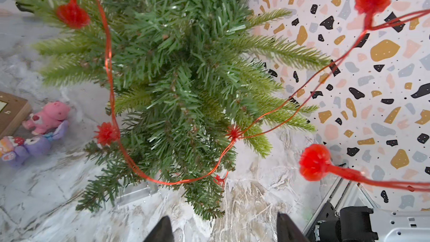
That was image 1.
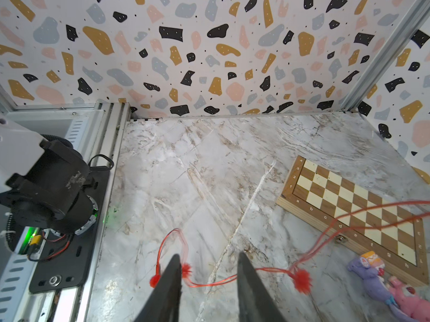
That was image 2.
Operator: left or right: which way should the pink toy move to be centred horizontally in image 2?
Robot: left
